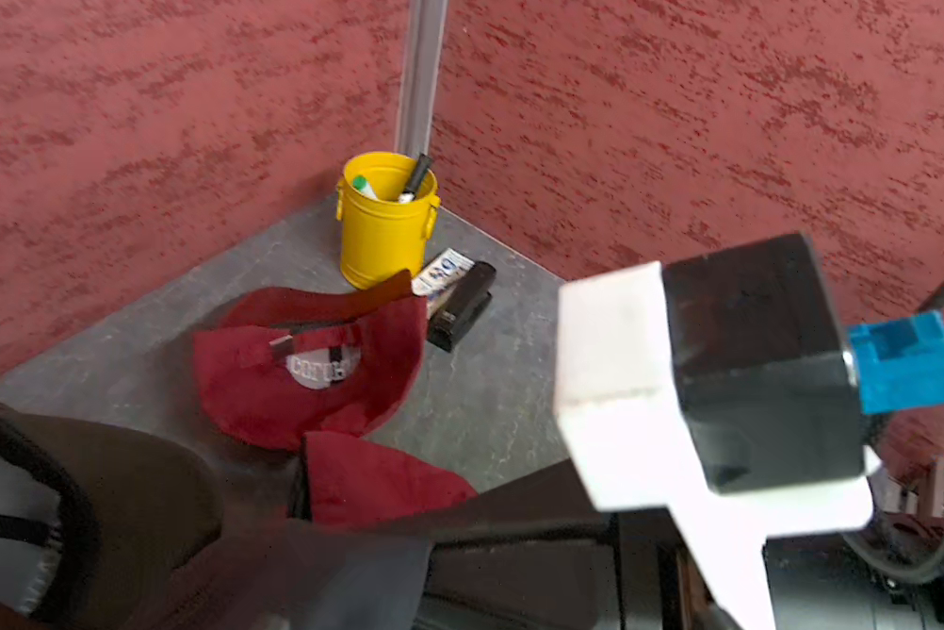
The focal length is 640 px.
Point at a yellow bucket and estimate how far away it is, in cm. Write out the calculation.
Position in the image: (386, 229)
Opposite edges: (341, 220), (436, 220)
Size in pixels = 436 - 341 = 95 px
True size ≈ 9.9 cm
Depth = focal length × true size / size in pixels = 640 × 9.9 / 95 = 66.7 cm
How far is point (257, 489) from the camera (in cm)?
51.2
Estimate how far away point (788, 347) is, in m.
0.092
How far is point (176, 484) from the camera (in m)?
0.425
